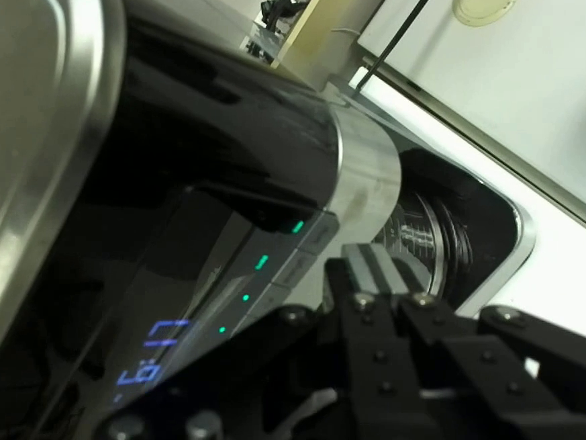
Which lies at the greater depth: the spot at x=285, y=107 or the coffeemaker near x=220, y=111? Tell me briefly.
The spot at x=285, y=107, it's more distant.
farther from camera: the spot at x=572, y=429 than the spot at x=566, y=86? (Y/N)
N.
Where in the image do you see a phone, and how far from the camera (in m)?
I don't see the phone anywhere in the frame.
